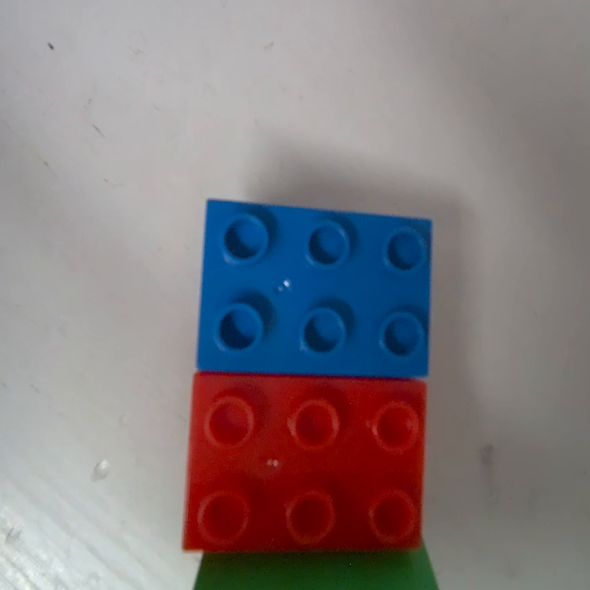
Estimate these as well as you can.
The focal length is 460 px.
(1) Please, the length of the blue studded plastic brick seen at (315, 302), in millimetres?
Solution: 41
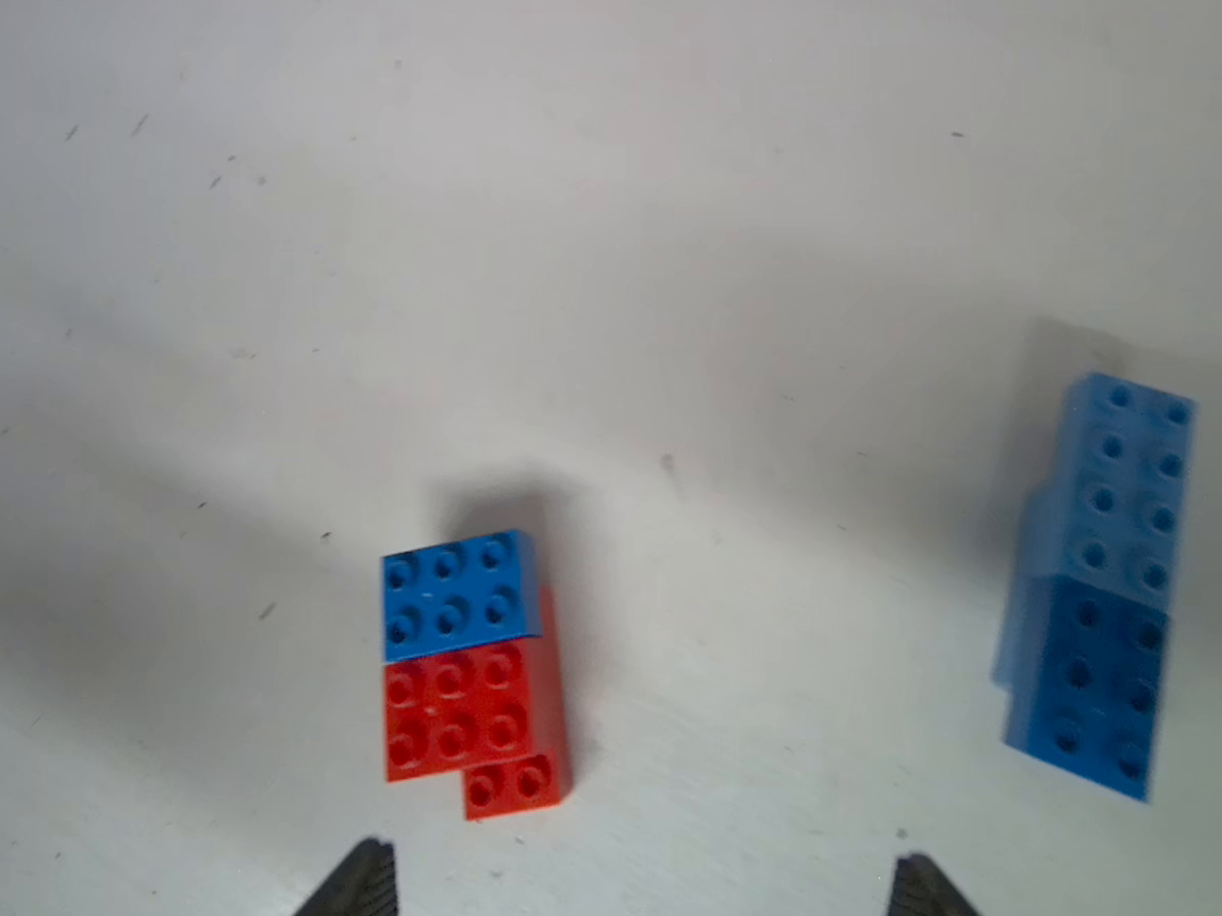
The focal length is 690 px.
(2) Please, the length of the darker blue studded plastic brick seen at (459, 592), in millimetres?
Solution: 48
